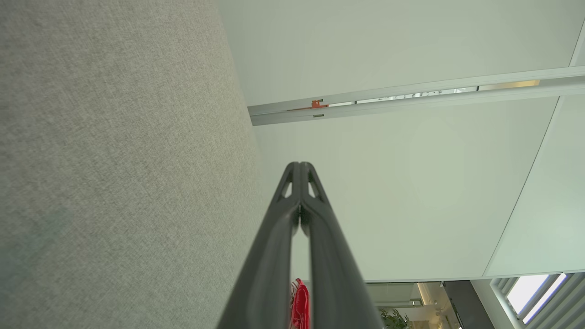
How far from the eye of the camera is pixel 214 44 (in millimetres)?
309

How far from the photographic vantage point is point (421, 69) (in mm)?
643

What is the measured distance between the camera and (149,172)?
7.07 inches

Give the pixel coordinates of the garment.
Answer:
(300, 305)

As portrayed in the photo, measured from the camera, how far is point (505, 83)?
2.147ft

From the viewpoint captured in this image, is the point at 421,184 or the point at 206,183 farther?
the point at 421,184

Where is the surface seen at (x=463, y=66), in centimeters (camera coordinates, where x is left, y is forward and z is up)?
(-49.4, 62.8, 26.2)

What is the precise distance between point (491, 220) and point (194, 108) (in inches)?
47.65

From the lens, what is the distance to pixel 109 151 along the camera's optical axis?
14.9 centimetres

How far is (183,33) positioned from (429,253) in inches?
49.73

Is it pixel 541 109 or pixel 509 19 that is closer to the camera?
pixel 509 19

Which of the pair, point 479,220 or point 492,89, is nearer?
point 492,89

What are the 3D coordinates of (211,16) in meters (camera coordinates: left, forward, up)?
(0.115, 0.313, 0.201)

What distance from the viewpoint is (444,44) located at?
605mm

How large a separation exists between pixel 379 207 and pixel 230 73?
31.71 inches

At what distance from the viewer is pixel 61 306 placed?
11.6cm

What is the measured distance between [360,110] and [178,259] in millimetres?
661

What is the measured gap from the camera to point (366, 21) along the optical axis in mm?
595
